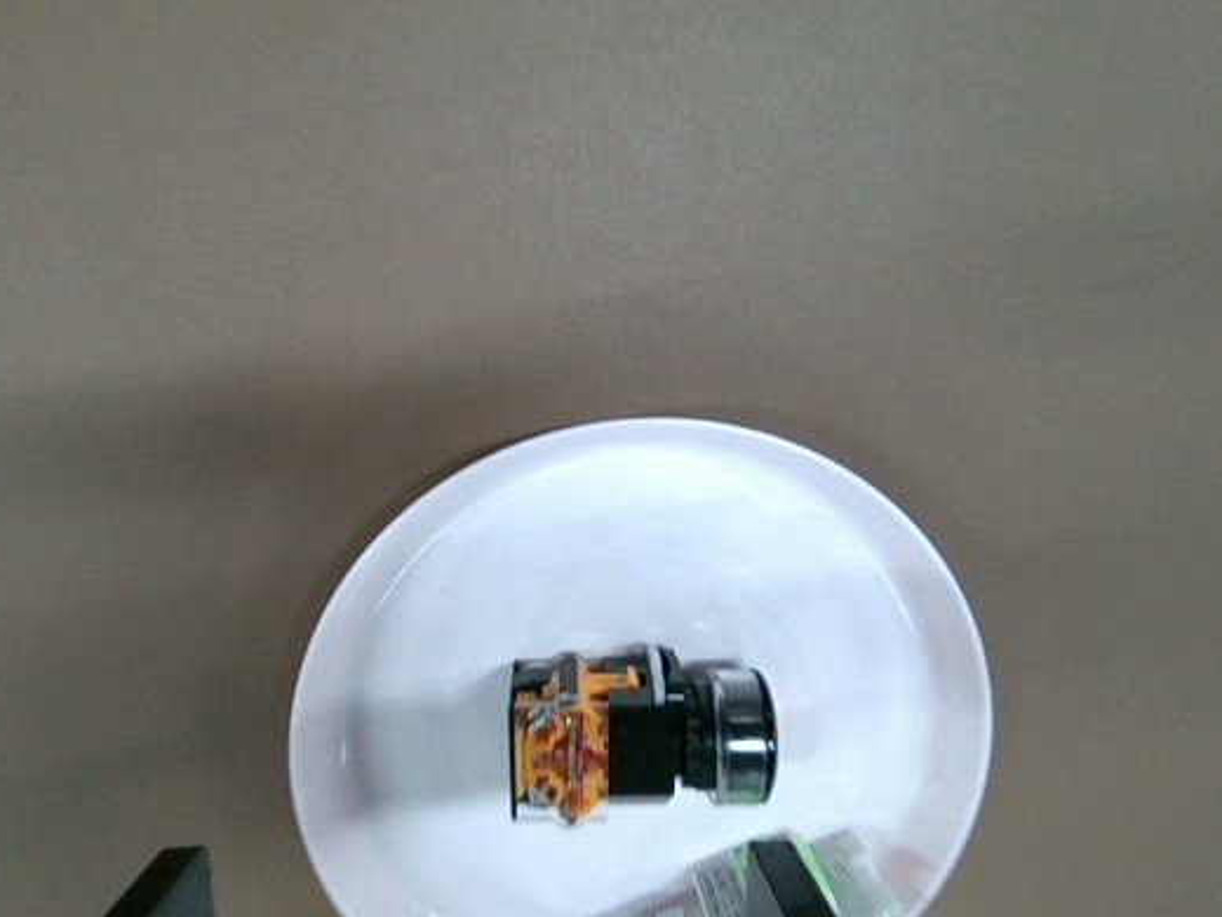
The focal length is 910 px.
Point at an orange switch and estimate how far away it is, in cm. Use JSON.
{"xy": [633, 737], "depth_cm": 22.3}
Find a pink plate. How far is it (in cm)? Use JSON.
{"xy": [487, 584], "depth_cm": 24.0}
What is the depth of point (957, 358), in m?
0.232
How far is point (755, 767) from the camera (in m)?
0.222
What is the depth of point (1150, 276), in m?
0.228
